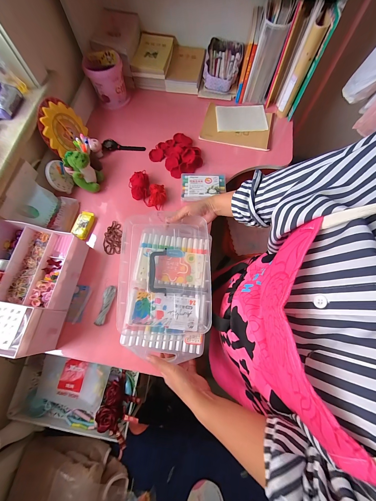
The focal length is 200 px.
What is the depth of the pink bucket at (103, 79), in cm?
80.3
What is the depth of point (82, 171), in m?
0.60
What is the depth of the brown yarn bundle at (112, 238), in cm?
62.5
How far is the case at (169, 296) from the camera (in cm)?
48.3
